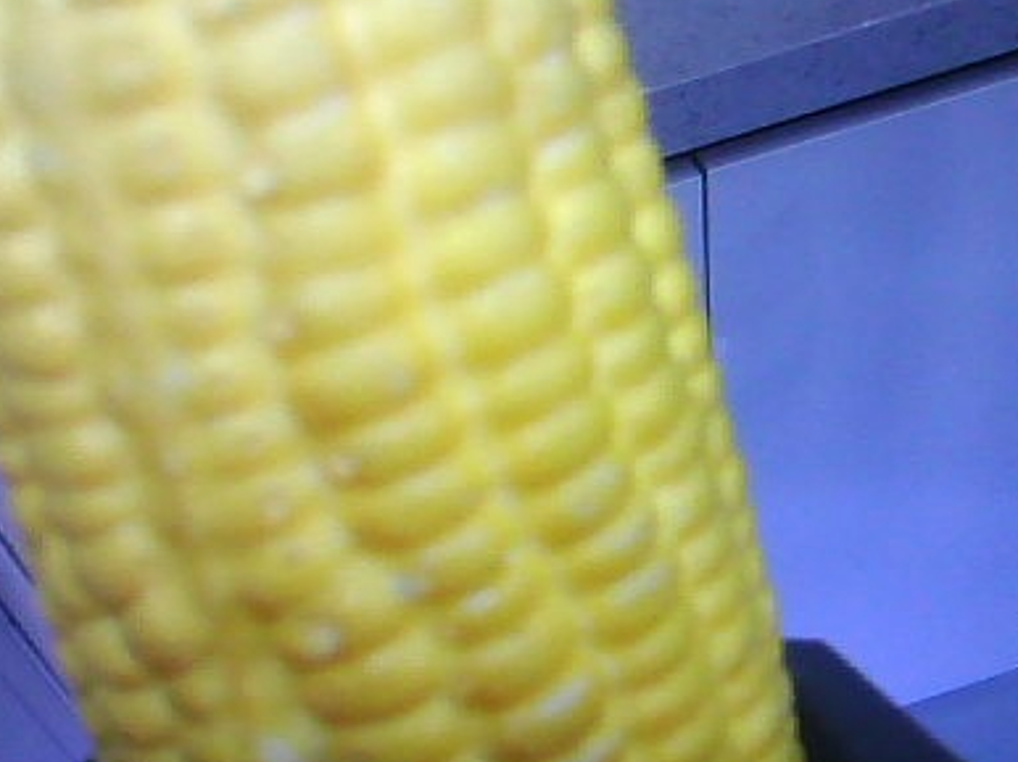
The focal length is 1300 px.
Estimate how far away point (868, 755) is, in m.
0.093
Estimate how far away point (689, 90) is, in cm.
61.0
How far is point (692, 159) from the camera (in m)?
0.657
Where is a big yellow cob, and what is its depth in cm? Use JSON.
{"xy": [270, 148], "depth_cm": 7.0}
